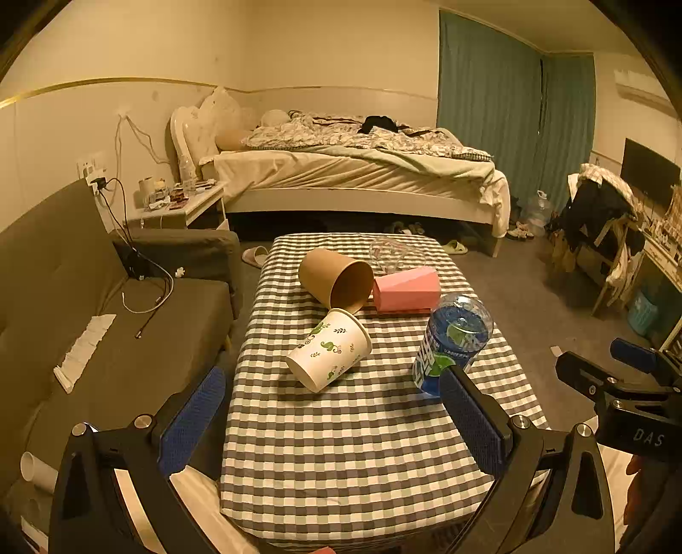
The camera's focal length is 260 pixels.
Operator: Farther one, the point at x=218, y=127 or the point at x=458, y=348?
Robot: Ranking the point at x=218, y=127 and the point at x=458, y=348 by depth, the farther comes out as the point at x=218, y=127.
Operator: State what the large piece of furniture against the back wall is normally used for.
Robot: It is normally used for sleeping.
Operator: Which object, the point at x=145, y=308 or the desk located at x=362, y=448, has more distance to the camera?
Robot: Between the desk located at x=362, y=448 and the point at x=145, y=308, the one that lies farther from the camera is the point at x=145, y=308.
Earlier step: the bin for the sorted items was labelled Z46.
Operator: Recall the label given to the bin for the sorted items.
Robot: The bin was labelled Z46.
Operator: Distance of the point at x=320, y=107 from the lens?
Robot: Looking through the camera, the point at x=320, y=107 is about 2249 mm away.
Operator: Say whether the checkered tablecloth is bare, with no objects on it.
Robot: No, it has objects on it.
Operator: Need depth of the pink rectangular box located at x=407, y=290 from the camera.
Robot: The depth at the pink rectangular box located at x=407, y=290 is 366 mm.
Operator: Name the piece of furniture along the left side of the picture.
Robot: It is a dark grey-brown sofa.
